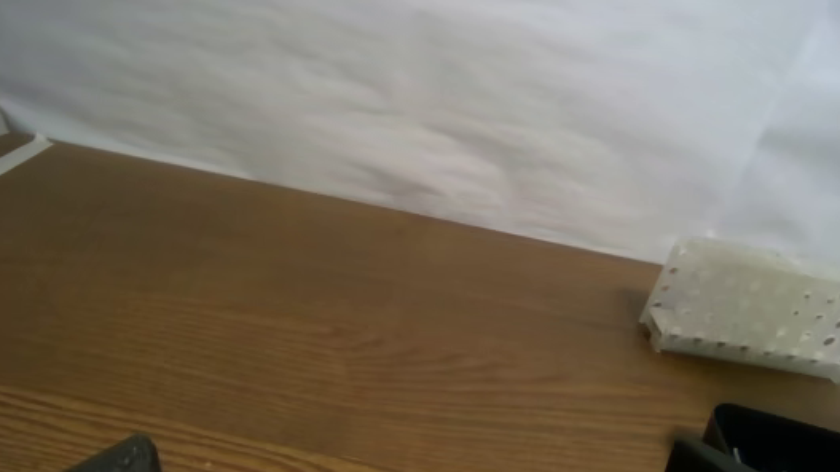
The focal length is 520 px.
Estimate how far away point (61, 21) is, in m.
0.590
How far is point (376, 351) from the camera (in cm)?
40.0
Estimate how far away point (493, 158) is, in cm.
59.7
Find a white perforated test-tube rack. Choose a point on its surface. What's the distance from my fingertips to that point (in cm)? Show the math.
Where the fingertips would meet: at (409, 470), depth ≈ 9.6 cm
White perforated test-tube rack: at (743, 308), depth ≈ 44.0 cm
Ahead = object depth - fingertip depth = 44.0 - 9.6 = 34.4 cm
Right of the fingertips ≈ 28.8 cm
Down from the fingertips ≈ -1.0 cm
Distance = sqrt(ahead^2 + right^2 + down^2) = sqrt(34.4^2 + 28.8^2 + (-1.0)^2) = 44.9 cm
